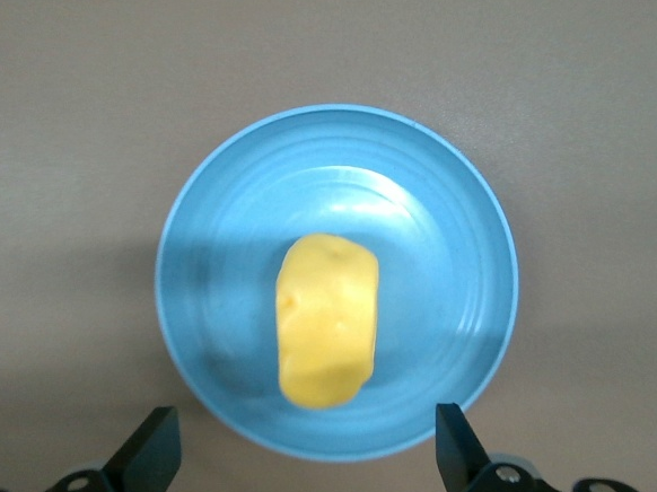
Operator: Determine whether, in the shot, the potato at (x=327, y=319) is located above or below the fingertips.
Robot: In the shot, the potato at (x=327, y=319) is above the fingertips.
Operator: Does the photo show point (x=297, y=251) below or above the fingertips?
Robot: Point (x=297, y=251) appears above the fingertips in the photo.
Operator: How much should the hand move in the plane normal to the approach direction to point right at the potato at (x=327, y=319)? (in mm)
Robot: You'd move 7 millimeters right and 22 millimeters up.
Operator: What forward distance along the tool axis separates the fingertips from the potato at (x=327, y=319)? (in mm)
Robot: About 55 millimeters along the axis.
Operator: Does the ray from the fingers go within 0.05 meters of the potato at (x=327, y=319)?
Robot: Yes.
